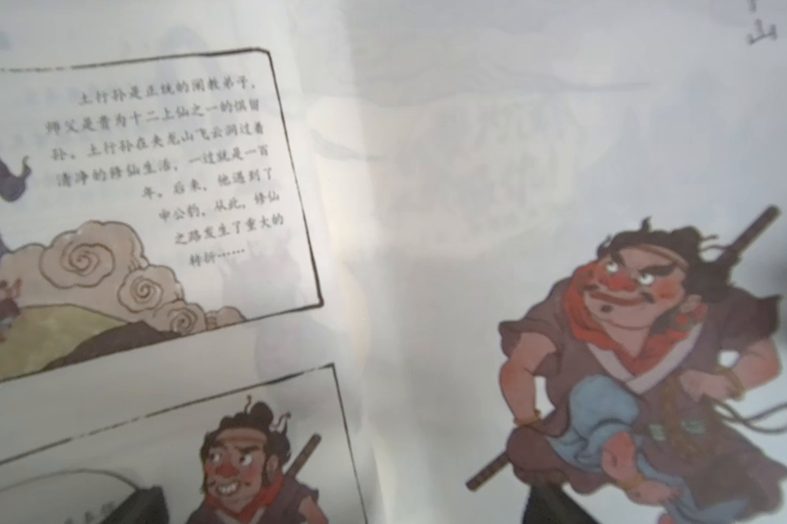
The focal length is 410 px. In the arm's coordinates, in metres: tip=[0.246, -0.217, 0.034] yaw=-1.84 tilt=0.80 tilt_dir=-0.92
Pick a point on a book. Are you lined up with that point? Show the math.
Book: pixel (319, 212)
Where the gripper would land if lowered vertically: (304, 461)
Offset right in the picture ≈ 0.002 m
Offset up in the picture ≈ 0.068 m
Picture right, in the arm's axes = (cos(yaw), sin(yaw)) = (cos(-1.84), sin(-1.84)) = (-0.266, -0.964)
Picture up, in the arm's axes = (-sin(yaw), cos(yaw)) = (0.964, -0.266)
Move = offset right × picture right + offset up × picture up = 0.002 × (-0.266, -0.964) + 0.068 × (0.964, -0.266) = (0.065, -0.020) m
New position = tip + move = (0.246, -0.217) + (0.065, -0.020) = (0.311, -0.237) m
Length of the move = √(0.065² + (-0.020)²) = 0.068 m
Lined up (within 0.02 m)? 0.068 ≥ 0.02, so no
